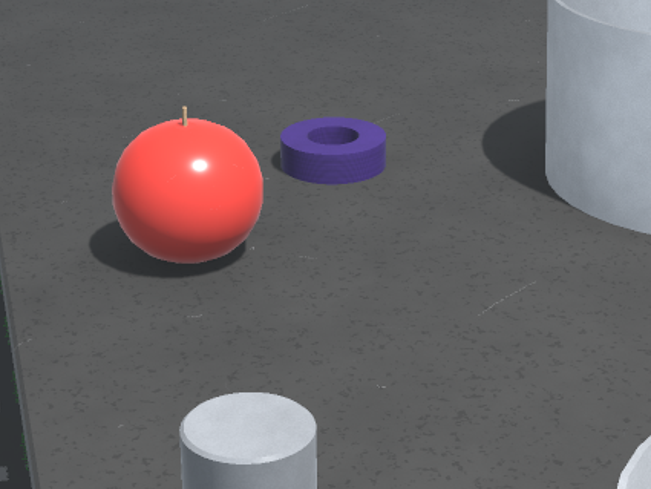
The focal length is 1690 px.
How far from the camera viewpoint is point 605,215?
952 millimetres

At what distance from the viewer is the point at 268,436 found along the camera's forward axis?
0.60m

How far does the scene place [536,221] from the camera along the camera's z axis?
955 millimetres

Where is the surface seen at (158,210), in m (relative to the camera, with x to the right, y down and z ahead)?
(-0.086, -0.017, 0.866)

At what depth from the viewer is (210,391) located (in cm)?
78.1

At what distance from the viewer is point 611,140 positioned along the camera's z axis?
36.64 inches

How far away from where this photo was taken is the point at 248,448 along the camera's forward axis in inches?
23.16

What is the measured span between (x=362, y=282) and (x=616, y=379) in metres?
0.16

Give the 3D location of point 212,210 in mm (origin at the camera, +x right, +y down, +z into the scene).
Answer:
(-58, -17, 867)

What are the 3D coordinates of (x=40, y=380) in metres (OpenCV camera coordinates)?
(-0.133, 0.064, 0.791)

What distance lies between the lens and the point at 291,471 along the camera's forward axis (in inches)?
23.21

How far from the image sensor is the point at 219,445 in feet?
1.94

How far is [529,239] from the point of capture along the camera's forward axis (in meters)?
0.93
